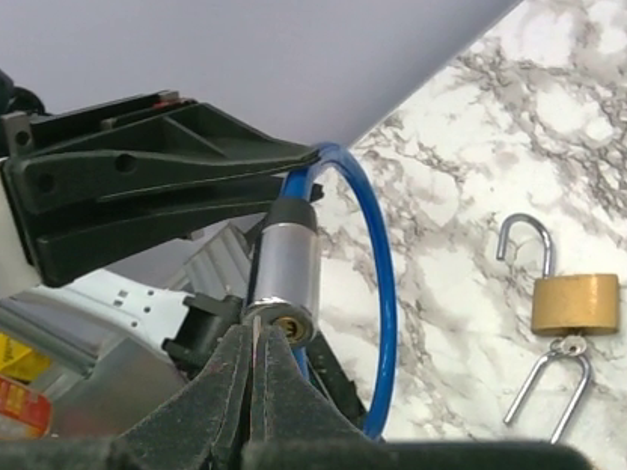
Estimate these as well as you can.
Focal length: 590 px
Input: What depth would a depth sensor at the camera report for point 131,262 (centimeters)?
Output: 83.5 cm
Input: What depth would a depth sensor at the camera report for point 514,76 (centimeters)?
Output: 71.8 cm
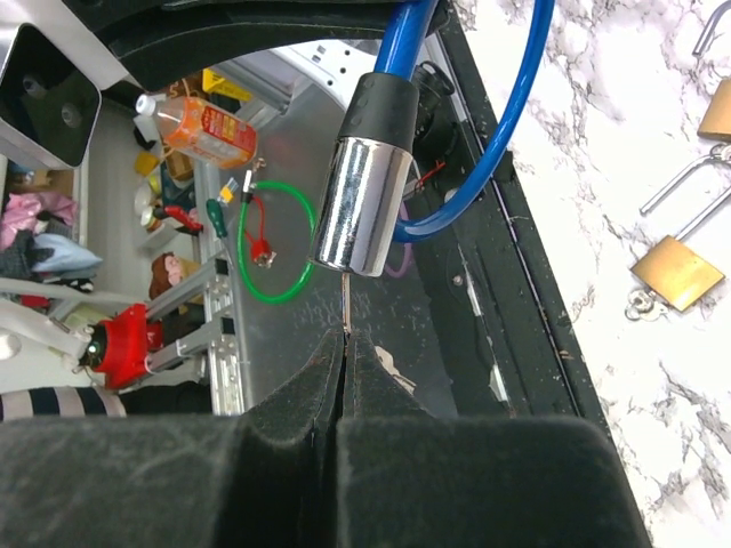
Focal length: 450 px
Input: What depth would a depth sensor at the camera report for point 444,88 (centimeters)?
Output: 55.6 cm
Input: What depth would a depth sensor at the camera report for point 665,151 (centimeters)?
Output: 42.7 cm
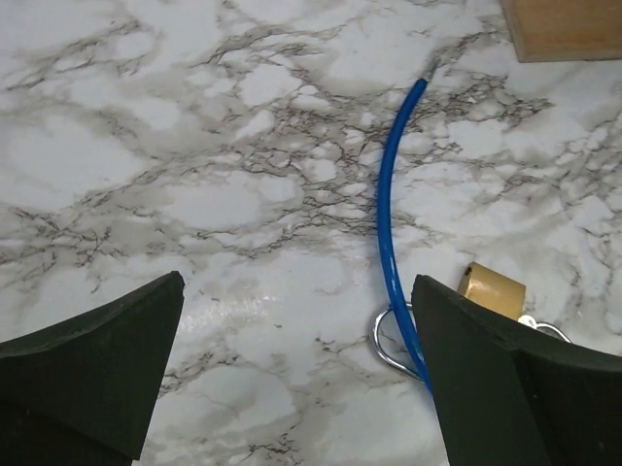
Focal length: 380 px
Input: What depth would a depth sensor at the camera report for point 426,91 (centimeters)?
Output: 37.3 cm
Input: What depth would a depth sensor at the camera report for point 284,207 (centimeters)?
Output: 32.7 cm
